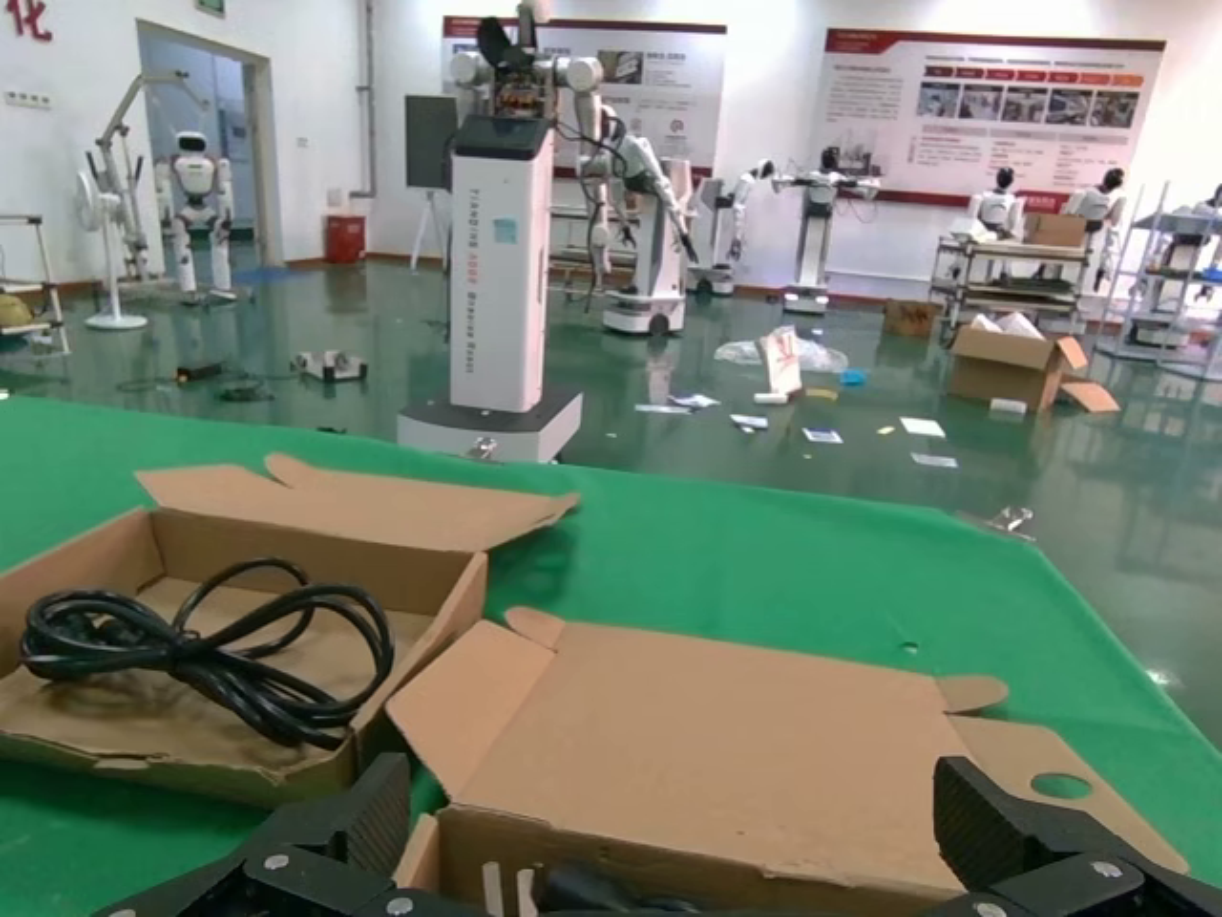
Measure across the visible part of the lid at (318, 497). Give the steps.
Physical span: about 30.6 cm
Endpoints: (138, 473), (543, 527)
Apparent span = sqrt((543 - 138)^2 + (527 - 473)^2) = 409 px
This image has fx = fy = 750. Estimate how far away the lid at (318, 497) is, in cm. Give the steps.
Distance from the camera = focal length * physical span / apparent span = 750 * 30.6 / 409 = 56.1 cm
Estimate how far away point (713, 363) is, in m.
5.005
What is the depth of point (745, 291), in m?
7.103
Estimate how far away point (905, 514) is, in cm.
73.7
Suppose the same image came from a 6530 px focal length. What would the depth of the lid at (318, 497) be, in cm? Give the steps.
Distance from the camera = focal length * physical span / apparent span = 6530 * 30.6 / 409 = 488.6 cm
